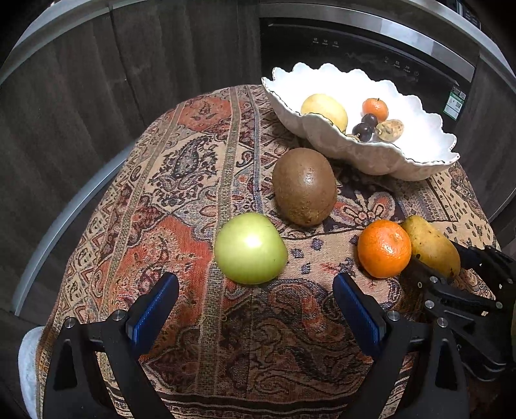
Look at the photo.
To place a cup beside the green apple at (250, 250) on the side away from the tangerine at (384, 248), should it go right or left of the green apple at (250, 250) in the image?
Left

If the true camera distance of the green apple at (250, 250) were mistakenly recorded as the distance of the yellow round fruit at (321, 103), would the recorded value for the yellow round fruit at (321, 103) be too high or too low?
Too low

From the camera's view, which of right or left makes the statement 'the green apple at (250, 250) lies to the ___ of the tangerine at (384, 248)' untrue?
Right

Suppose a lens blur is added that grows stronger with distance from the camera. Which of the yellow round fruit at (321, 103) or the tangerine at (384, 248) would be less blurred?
The tangerine

